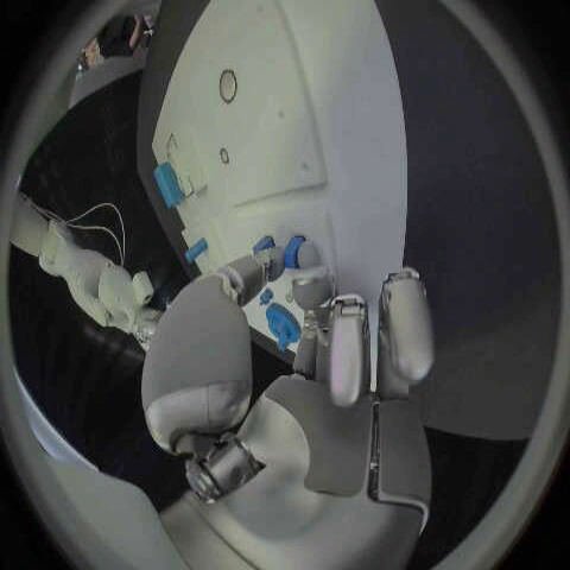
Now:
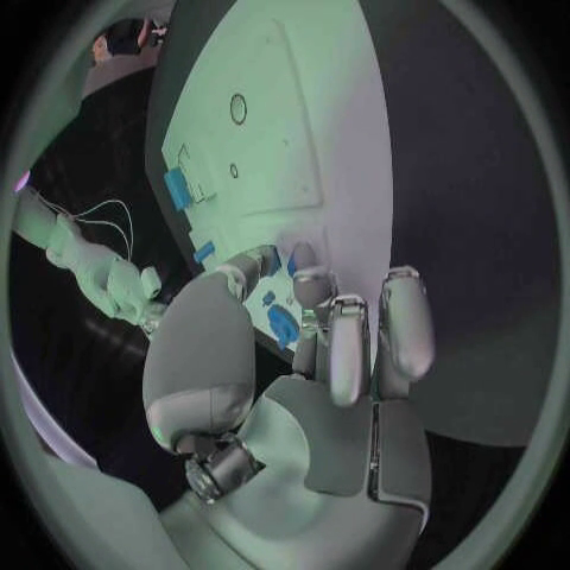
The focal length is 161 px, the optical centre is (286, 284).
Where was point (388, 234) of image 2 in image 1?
[402, 217]
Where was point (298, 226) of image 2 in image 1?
[297, 212]
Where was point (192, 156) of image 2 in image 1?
[181, 145]
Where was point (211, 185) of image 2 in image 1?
[201, 176]
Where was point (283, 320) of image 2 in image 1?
[282, 319]
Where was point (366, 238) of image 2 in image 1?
[376, 222]
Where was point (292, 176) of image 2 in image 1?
[290, 154]
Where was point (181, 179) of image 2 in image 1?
[170, 174]
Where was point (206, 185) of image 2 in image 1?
[195, 176]
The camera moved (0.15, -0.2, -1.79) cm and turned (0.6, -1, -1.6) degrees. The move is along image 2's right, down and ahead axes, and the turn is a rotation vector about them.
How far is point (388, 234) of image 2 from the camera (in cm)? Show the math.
Match in image 1: (402, 217)
Lens distortion: too large to triangulate
Estimated depth: about 9.7 cm
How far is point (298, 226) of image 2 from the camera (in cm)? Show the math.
Match in image 1: (297, 212)
Lens distortion: too large to triangulate
Estimated depth: about 13.8 cm
